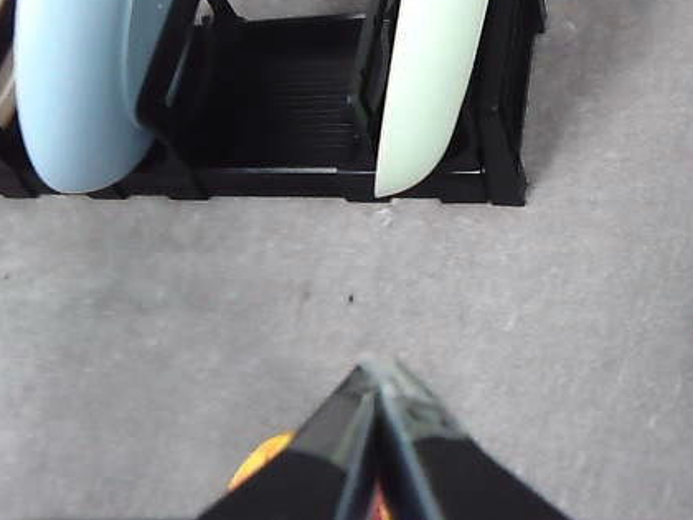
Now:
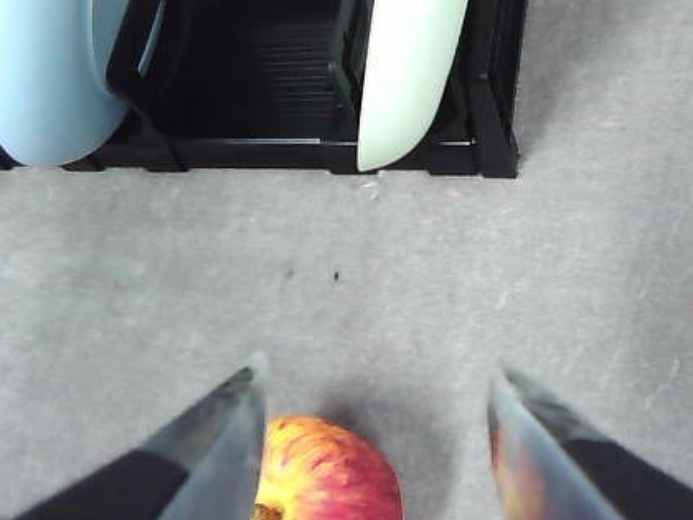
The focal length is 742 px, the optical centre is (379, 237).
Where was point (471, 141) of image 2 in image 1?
[481, 170]
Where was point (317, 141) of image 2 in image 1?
[333, 170]
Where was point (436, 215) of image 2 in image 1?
[447, 241]
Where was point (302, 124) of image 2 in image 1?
[319, 154]
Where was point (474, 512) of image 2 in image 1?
out of view
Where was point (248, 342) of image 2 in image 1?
[264, 362]
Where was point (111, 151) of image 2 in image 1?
[136, 179]
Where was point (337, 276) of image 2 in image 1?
[351, 299]
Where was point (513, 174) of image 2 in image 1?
[522, 202]
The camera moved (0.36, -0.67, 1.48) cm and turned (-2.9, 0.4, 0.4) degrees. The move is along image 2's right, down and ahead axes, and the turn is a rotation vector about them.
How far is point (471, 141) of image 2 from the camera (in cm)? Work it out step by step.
In image 1: (481, 170)
Lens distortion: small
With the camera's turn undone = (481, 170) rotated by (2.9, -0.4, -0.4) degrees = (476, 131)
Disparity in y = 131 - 141 = -10 px
Pixels from centre = 131 - 237 = -106 px
Depth = (focal length · move down - pixels from centre · move ahead) / disparity = (742 · (-0.67) - (-106) · 1.48) / (-10) = (-497.14 - (-156.88)) / (-10) = -340.26 / (-10) = 34.0 cm
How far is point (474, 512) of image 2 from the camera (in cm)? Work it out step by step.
In image 1: out of view, so can't triangulate
Depth by eye ≈ 29.2 cm
